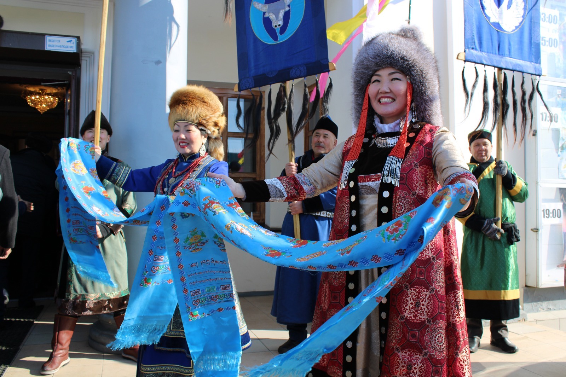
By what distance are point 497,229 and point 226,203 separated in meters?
2.74

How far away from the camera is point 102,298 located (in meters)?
3.18

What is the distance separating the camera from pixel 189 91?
263 centimetres

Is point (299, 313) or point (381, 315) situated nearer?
point (381, 315)

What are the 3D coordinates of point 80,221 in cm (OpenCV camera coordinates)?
(-118, 19, 254)

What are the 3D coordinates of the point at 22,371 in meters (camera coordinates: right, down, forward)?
(-1.82, 1.28, 3.04)

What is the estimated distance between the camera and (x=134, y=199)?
349cm

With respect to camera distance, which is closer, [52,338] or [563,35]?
[52,338]

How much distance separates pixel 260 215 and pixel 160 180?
3.20 meters

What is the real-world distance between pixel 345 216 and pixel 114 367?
90.8 inches

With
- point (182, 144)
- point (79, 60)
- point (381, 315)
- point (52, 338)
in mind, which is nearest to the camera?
point (381, 315)

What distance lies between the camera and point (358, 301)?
1364mm

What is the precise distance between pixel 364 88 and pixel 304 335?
7.19 ft

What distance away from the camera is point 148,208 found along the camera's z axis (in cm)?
213

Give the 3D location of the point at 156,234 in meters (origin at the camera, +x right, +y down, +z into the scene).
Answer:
(-0.61, 0.22, 2.11)

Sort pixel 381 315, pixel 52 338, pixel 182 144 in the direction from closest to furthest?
pixel 381 315 → pixel 182 144 → pixel 52 338

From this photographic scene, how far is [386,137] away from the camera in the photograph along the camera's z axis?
6.14 feet

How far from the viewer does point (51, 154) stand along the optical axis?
26.5 feet

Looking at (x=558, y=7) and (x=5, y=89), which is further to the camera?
(x=5, y=89)

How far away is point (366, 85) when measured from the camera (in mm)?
2027

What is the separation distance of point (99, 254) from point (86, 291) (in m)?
0.79

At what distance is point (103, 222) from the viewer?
10.4 feet

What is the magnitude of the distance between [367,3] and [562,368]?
3246 mm
